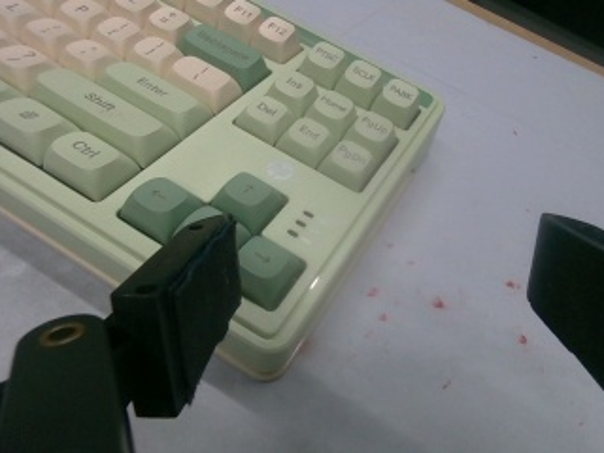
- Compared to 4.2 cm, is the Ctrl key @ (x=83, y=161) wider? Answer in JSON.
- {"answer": false}
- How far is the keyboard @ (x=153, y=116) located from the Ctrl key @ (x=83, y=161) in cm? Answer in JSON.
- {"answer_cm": 3.2}
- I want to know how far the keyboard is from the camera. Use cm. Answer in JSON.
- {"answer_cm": 14.9}
